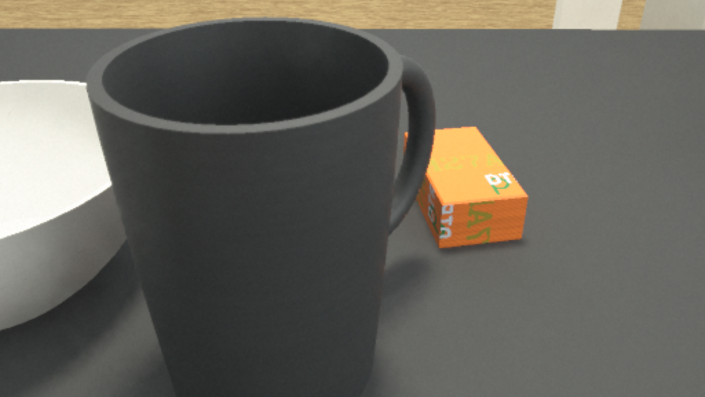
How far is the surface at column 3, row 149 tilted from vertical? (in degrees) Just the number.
27
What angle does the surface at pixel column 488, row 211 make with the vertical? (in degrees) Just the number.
0
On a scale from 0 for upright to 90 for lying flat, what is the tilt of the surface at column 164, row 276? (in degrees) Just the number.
3
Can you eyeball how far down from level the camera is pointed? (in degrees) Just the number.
34
